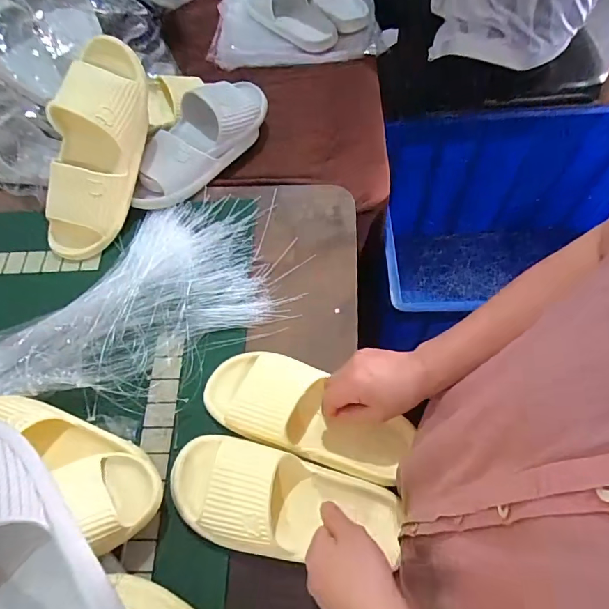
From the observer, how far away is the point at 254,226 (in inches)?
25.23

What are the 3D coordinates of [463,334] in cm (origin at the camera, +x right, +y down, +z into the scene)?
(16.2, 3.0, 42.7)

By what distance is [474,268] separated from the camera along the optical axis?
120.1 centimetres

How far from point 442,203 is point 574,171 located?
33.6 cm

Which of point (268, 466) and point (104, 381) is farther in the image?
point (104, 381)

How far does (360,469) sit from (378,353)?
13.6 centimetres

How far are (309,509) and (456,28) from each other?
3.029 feet

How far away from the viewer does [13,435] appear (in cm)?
40.1

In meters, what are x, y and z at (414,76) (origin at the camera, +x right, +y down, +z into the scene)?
(0.230, -0.473, 0.871)

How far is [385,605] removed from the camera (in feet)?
1.016

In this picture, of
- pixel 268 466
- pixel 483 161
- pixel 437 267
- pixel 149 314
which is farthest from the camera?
pixel 437 267

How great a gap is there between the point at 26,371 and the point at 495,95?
3.357 ft

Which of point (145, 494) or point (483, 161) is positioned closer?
point (145, 494)

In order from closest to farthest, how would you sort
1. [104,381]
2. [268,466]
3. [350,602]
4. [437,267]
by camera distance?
1. [350,602]
2. [268,466]
3. [104,381]
4. [437,267]

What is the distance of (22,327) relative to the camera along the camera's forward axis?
578 mm

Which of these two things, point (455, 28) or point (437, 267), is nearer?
point (455, 28)

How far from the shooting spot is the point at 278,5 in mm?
876

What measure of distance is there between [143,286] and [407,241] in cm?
83.1

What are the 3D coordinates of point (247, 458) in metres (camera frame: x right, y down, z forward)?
(-0.063, 0.172, 0.469)

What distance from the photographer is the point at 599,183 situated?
1.107m

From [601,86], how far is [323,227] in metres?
0.797

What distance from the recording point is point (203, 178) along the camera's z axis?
0.685m

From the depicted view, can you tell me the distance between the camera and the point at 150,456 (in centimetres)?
51.5
